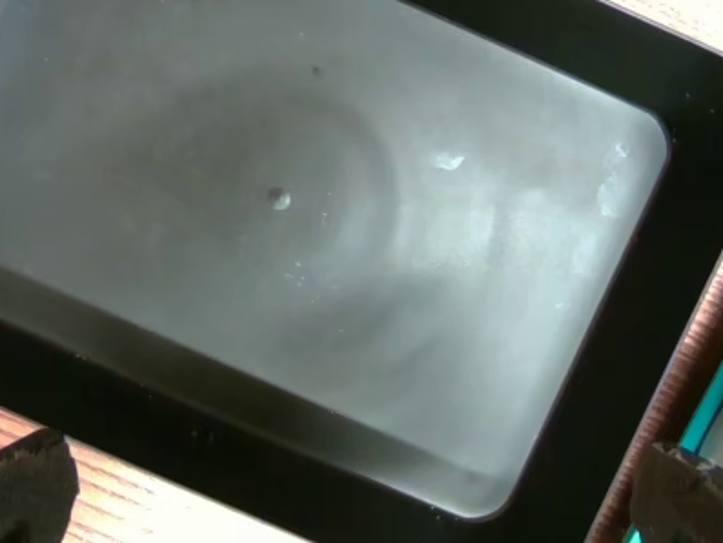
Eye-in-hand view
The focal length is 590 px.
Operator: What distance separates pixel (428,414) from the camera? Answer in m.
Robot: Roughly 0.227 m.
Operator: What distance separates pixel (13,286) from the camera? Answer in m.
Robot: Roughly 0.225 m.
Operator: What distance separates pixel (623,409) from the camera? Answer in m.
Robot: Roughly 0.190 m.
